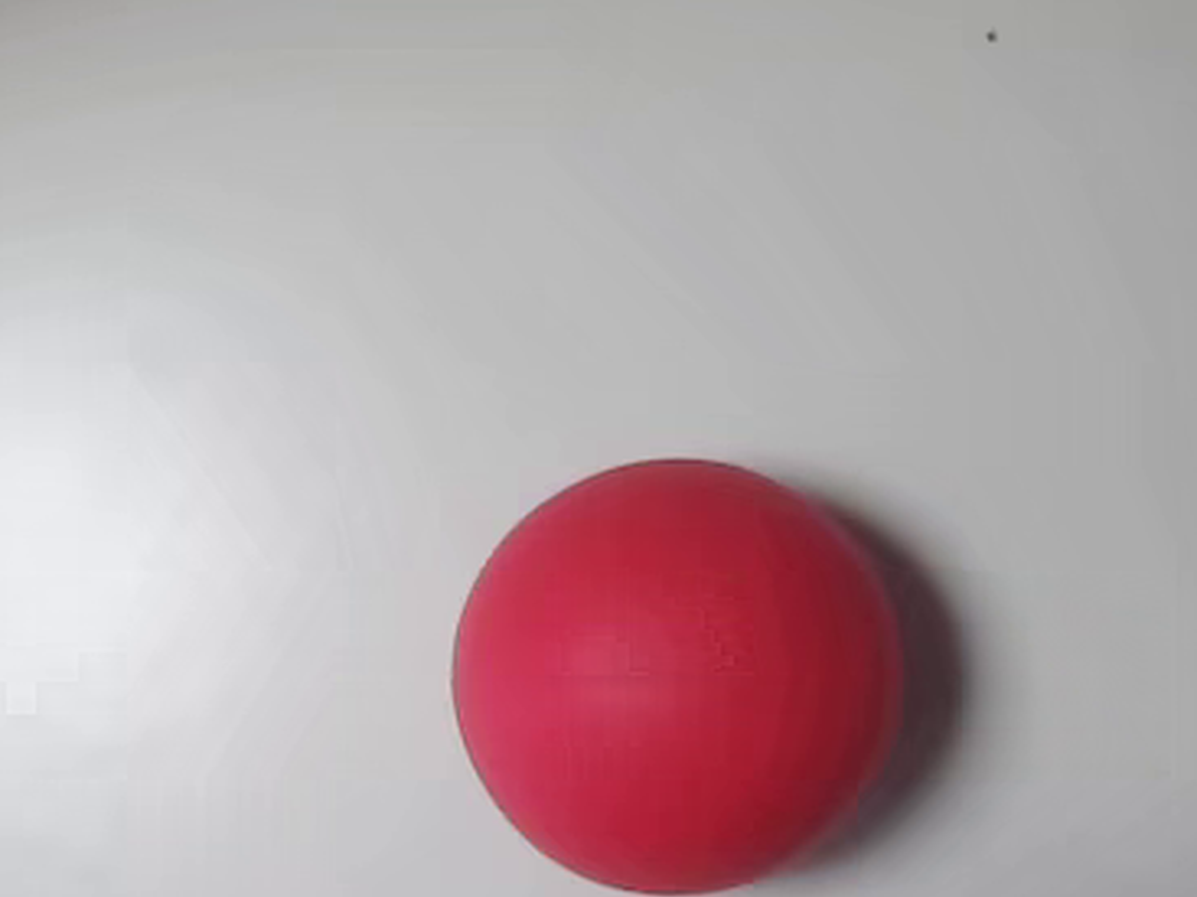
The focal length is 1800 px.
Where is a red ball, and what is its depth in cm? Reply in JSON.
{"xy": [676, 673], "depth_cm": 22.2}
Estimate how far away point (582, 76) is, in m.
0.277
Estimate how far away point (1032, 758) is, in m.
0.280
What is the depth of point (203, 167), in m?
0.276
